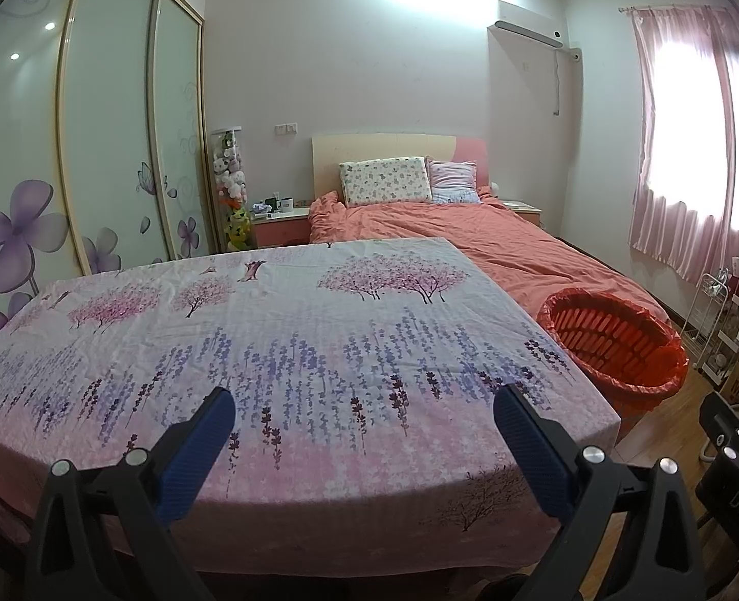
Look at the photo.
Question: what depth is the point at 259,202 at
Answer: 237.6 cm, roughly.

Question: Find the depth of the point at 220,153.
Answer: 198.1 cm, roughly.

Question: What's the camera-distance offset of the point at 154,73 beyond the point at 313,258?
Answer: 48.2 cm, approximately.

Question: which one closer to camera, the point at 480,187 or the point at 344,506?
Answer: The point at 344,506 is nearer.

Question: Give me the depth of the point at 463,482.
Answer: That's 21.0 cm.

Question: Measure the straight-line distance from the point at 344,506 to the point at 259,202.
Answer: Around 253.3 cm.

